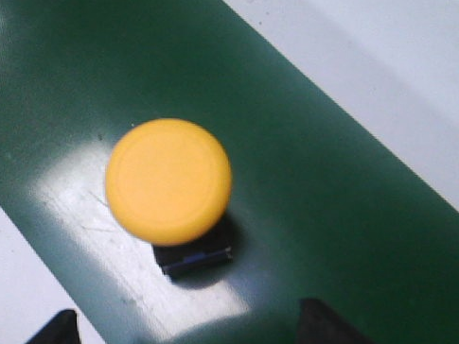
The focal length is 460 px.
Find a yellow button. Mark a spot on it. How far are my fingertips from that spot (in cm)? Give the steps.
Where the fingertips would meet: pixel (196, 341), depth ≈ 11.7 cm
Yellow button: pixel (169, 172), depth ≈ 13.2 cm
Forward = object depth − fingertip depth = 13.2 − 11.7 = 1.5 cm
Right of the fingertips ≈ -0.7 cm
Down from the fingertips ≈ -4.4 cm
Distance = √(forward² + right² + down²) = √(1.5² + (-0.7)² + (-4.4)²) = 4.7 cm
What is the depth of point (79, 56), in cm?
23.6
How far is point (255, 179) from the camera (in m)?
0.210
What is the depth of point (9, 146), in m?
0.225
